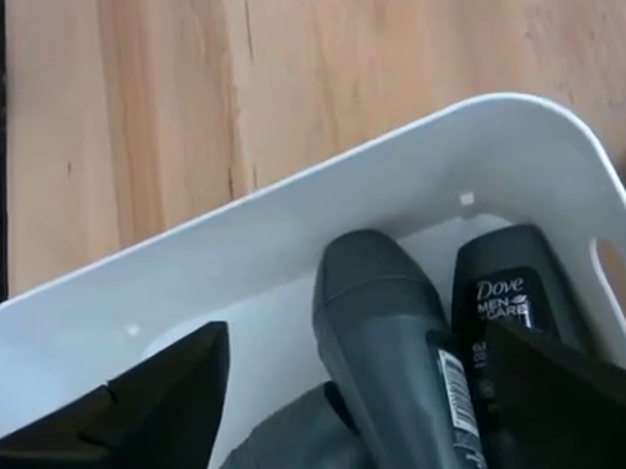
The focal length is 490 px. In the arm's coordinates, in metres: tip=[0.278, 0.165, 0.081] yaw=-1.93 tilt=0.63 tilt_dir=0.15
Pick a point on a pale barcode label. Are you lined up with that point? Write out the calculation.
Pale barcode label: at (454, 374)
Spot straight below the gripper: (394, 348)
Gap right in the picture: about 0.015 m
Gap up in the picture: about -0.007 m
Picture right, in the arm's axes = (cos(yaw), sin(yaw)) = (cos(-1.93), sin(-1.93)) = (-0.352, -0.936)
Picture up, in the arm's axes = (-sin(yaw), cos(yaw)) = (0.936, -0.352)
Move = gap right * picture right + gap up * picture up = 0.015 * (-0.352, -0.936) + (-0.007) * (0.936, -0.352) = (-0.012, -0.012) m
Goal = tip + move = (0.278, 0.165) + (-0.012, -0.012) = (0.266, 0.153) m
Distance to move = sqrt((-0.012)^2 + (-0.012)^2) = 0.017 m
Lined up (within 0.02 m)? 0.017 < 0.02, so yes
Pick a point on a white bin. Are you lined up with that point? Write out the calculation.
White bin: at (501, 155)
Spot straight below the gripper: (394, 348)
Gap right in the picture: about 0.031 m
Gap up in the picture: about 0.055 m
Picture right, in the arm's axes = (cos(yaw), sin(yaw)) = (cos(-1.93), sin(-1.93)) = (-0.352, -0.936)
Picture up, in the arm's axes = (-sin(yaw), cos(yaw)) = (0.936, -0.352)
Move = gap right * picture right + gap up * picture up = 0.031 * (-0.352, -0.936) + 0.055 * (0.936, -0.352) = (0.041, -0.048) m
Goal = tip + move = (0.278, 0.165) + (0.041, -0.048) = (0.319, 0.117) m
Distance to move = sqrt(0.041^2 + (-0.048)^2) = 0.063 m
Lined up (within 0.02 m)? 0.063 >= 0.02, so no
